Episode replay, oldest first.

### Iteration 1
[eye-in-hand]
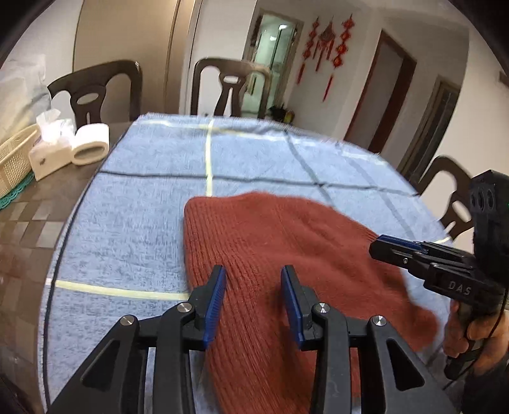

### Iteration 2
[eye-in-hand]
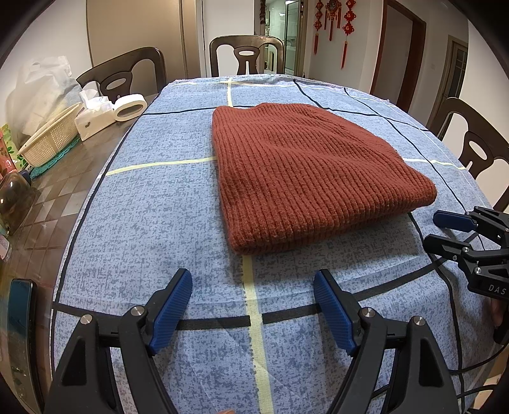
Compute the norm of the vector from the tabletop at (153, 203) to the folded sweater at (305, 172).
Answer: 12.6 cm.
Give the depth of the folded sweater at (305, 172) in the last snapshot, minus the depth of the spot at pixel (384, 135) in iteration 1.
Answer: -213.3 cm.
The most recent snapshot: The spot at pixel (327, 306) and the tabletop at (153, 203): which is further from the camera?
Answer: The tabletop at (153, 203).
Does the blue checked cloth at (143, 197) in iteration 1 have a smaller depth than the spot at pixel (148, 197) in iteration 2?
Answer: No.
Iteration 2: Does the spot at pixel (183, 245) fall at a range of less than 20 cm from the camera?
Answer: Yes.
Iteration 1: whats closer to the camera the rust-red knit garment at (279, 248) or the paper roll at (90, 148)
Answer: The rust-red knit garment.
